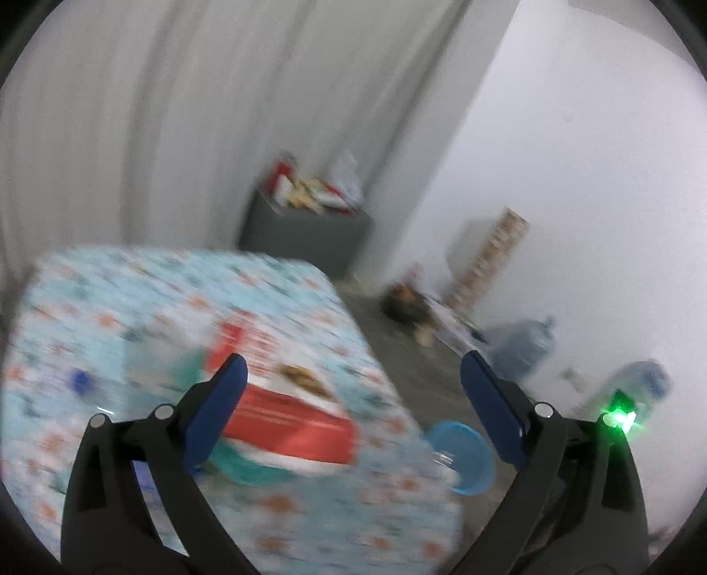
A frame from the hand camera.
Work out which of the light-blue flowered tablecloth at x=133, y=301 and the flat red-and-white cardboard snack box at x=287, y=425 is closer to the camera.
flat red-and-white cardboard snack box

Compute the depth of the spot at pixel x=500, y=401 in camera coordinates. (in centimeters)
7.5

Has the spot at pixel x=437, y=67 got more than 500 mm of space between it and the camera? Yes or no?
Yes

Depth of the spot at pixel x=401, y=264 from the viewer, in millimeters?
1534

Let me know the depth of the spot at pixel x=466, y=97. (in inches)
39.8

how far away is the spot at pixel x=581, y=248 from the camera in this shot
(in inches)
43.4

